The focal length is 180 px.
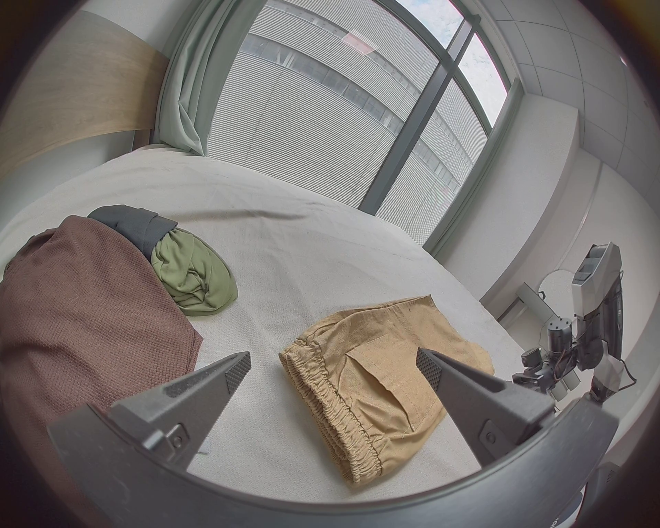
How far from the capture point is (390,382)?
176mm

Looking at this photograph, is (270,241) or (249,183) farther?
(249,183)

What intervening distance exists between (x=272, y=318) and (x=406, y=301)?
32.6 centimetres

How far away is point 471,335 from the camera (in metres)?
0.46

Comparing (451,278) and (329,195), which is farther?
(329,195)

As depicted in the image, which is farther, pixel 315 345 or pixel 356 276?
pixel 356 276

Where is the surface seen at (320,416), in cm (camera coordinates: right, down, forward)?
(-0.8, 13.5, 12.8)

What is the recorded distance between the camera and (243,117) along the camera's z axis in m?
0.76

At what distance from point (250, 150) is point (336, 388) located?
46.98 inches

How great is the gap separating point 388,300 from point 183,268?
0.40m

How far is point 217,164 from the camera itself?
0.73 m

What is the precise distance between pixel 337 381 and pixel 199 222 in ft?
1.22

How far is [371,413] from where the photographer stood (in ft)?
0.46

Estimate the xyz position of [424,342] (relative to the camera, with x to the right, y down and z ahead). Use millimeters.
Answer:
(200, 164, 332)

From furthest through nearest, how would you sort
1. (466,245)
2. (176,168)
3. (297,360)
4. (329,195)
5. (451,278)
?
1. (466,245)
2. (329,195)
3. (451,278)
4. (176,168)
5. (297,360)

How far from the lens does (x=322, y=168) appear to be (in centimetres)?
115.7

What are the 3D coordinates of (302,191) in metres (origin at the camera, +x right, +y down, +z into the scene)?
(-0.160, -0.422, 0.981)

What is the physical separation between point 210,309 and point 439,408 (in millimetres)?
312

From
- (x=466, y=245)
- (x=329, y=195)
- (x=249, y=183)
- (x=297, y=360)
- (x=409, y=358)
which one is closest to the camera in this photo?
(x=297, y=360)

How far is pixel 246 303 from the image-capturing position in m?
0.23

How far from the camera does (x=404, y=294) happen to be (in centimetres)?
47.4

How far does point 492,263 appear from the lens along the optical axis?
144.6cm

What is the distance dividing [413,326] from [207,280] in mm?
388
